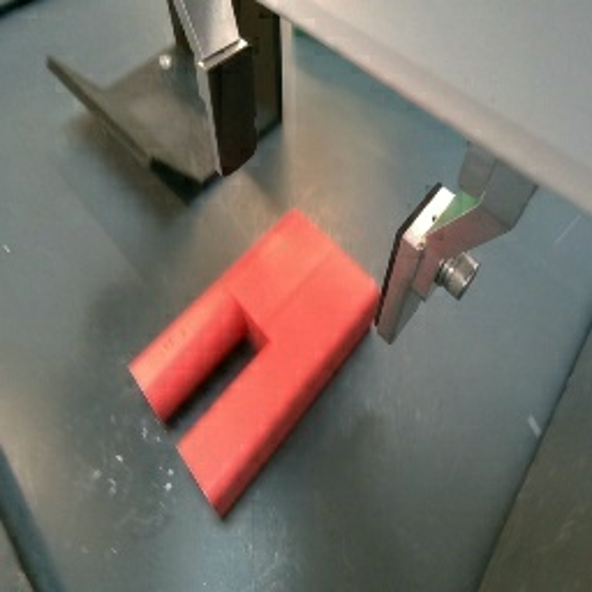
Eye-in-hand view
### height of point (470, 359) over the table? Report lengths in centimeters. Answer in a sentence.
Its height is 0.0 centimetres.

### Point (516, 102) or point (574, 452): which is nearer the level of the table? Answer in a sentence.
Point (574, 452) is lower.

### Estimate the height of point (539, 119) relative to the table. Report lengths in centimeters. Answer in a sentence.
It's 12.6 centimetres up.

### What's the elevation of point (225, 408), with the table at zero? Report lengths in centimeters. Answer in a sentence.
Its height is 2.4 centimetres.

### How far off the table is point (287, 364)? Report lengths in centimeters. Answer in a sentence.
Its height is 2.4 centimetres.

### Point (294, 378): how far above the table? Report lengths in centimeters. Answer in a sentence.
Its height is 2.4 centimetres.

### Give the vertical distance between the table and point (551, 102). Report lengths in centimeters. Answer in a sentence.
It's 12.8 centimetres up.

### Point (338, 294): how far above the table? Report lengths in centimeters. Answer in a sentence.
Its height is 2.4 centimetres.

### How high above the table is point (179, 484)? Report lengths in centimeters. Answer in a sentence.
Its height is 0.0 centimetres.

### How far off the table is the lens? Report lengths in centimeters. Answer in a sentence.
It's 16.0 centimetres up.

